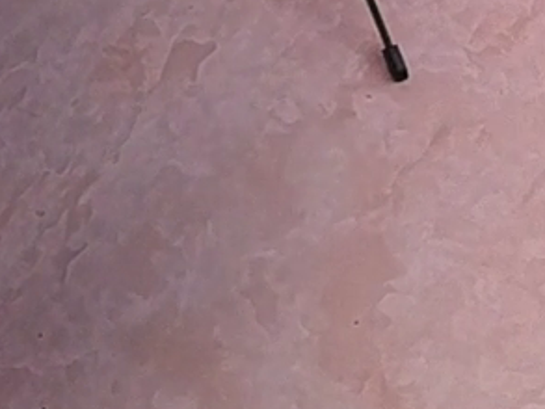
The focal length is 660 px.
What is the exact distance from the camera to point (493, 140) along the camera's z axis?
0.363m

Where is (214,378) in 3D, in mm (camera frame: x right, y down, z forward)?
(-29, 92, 338)

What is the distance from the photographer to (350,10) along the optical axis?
0.409 metres

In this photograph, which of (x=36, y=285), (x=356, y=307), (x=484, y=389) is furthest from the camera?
(x=36, y=285)

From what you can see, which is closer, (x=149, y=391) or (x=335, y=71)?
(x=149, y=391)

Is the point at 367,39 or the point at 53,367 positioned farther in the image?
the point at 367,39

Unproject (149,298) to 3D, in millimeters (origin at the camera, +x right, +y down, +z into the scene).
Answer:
(-67, 53, 359)

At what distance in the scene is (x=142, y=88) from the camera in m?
0.410

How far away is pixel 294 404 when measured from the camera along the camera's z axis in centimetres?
32.7

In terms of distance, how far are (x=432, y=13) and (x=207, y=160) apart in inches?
6.71

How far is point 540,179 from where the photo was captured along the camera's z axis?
0.350 metres

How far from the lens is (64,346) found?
1.165 feet

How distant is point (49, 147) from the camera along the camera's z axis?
0.405 metres

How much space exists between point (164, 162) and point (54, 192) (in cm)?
7.3

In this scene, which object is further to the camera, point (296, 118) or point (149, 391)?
point (296, 118)

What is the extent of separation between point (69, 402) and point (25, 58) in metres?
0.244

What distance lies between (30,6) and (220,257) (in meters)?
0.252

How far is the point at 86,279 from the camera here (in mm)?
368

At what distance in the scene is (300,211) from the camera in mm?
365

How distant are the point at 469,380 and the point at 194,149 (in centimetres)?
20.4

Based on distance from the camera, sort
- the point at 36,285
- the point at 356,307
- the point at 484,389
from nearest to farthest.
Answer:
the point at 484,389
the point at 356,307
the point at 36,285

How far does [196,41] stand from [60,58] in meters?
0.098

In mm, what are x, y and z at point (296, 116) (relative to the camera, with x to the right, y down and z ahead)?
(15, -52, 386)
